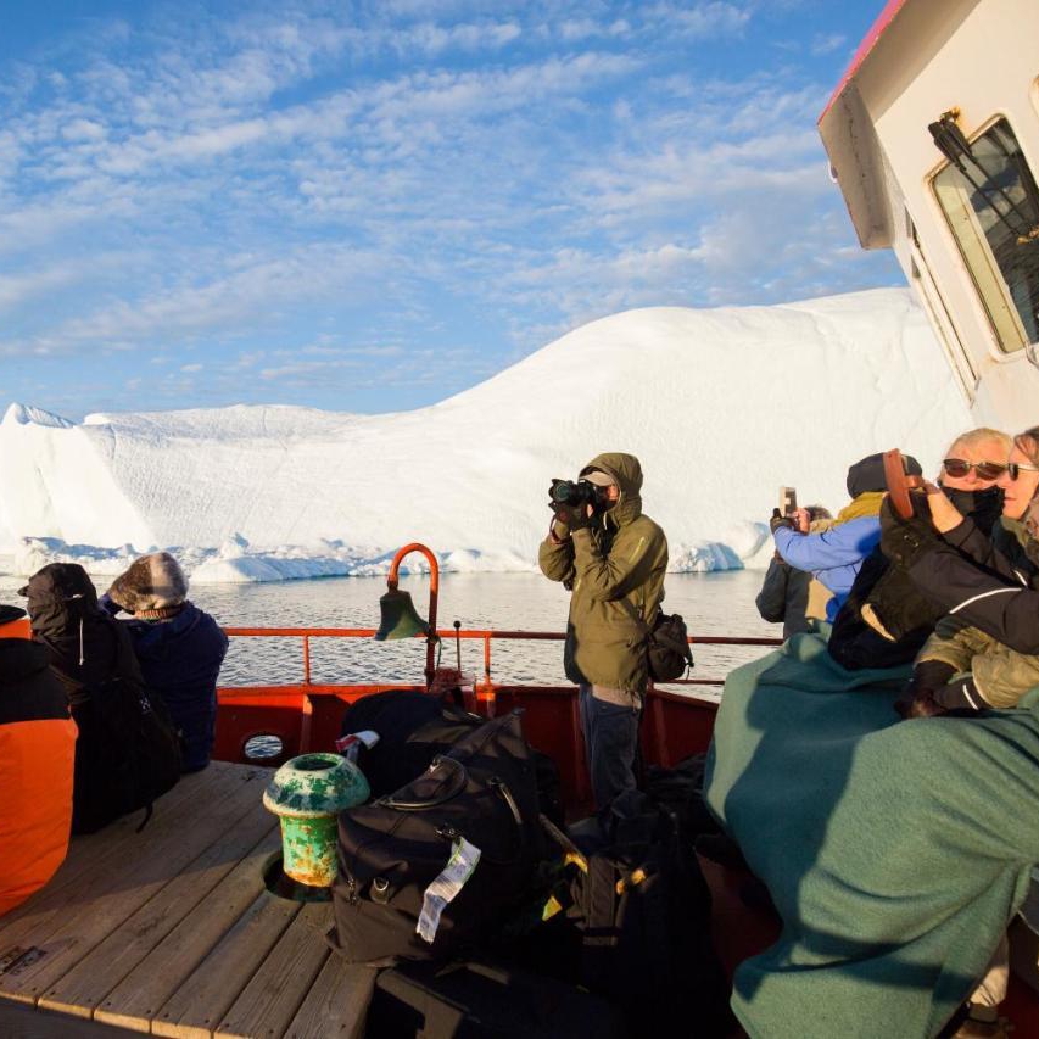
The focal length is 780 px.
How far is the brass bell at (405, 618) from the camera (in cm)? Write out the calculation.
Endpoints: (376, 631), (429, 631)
Physical size: about 21.4 cm
Size in pixels = 429 - 376 = 53 px
Depth = focal length * physical size / size in pixels = 780 * 21.4 / 53 = 314.9 cm
